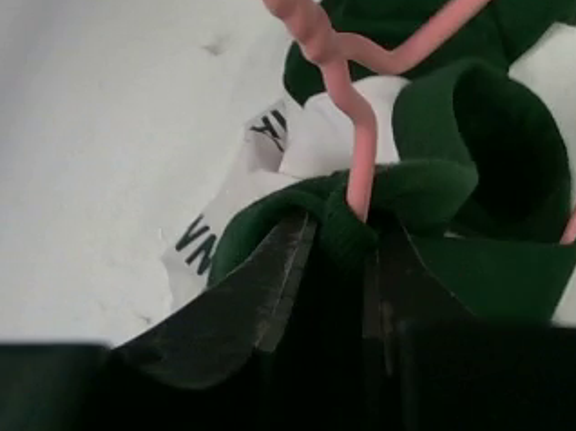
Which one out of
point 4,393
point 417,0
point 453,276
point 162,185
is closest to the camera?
point 4,393

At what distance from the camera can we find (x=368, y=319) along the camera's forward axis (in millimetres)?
90

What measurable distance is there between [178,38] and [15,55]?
0.416ft

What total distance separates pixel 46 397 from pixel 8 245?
527 millimetres

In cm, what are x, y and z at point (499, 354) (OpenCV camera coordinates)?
(1.0, 0.7, 3.4)

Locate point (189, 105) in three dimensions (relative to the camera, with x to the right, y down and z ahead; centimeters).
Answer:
(-6.7, -7.6, 49.6)

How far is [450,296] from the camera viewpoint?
0.317 feet

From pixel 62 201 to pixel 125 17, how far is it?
13.9 centimetres

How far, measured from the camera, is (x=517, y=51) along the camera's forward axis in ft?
1.416

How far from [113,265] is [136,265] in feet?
0.057

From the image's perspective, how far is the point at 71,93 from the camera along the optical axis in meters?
0.519

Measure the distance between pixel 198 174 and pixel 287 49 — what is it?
0.105 m

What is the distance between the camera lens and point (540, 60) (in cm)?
43.4

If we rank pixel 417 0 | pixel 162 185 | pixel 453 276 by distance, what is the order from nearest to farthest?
pixel 453 276 → pixel 417 0 → pixel 162 185

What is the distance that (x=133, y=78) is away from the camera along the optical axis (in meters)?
0.507

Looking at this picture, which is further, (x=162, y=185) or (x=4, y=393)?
(x=162, y=185)

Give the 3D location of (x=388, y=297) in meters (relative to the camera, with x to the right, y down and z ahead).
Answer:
(0.014, 0.011, 0.096)

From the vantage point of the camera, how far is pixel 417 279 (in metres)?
0.103

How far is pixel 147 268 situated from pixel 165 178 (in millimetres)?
63

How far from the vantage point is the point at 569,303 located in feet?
1.418

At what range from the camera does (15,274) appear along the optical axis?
53.1cm

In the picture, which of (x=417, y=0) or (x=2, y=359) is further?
(x=417, y=0)
